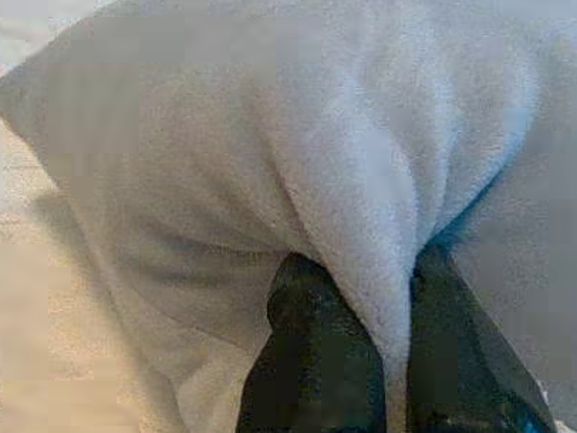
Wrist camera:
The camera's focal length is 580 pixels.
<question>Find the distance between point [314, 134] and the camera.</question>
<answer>83 mm.</answer>
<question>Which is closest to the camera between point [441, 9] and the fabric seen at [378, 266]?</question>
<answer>The fabric seen at [378, 266] is in front.</answer>
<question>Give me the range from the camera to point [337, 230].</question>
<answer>Somewhere near 75 mm.</answer>
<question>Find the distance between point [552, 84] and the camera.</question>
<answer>Its depth is about 102 mm.</answer>
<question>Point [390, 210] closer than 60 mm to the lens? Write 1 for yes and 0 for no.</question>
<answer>0</answer>
